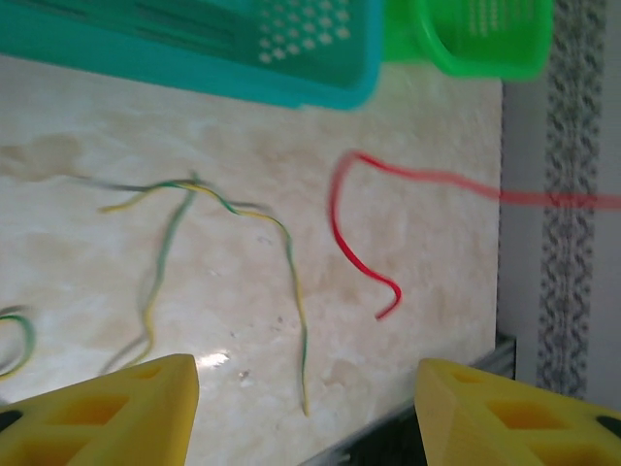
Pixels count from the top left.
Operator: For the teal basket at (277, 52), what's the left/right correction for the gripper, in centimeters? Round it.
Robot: Left: 2 cm.
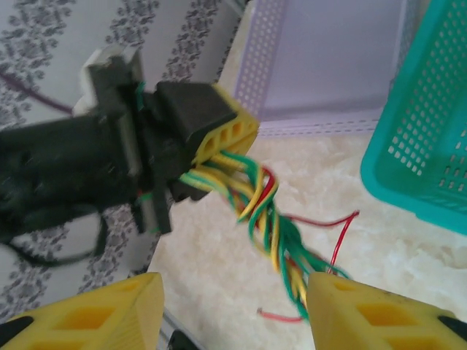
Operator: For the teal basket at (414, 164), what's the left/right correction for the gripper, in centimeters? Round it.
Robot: Right: 20 cm.
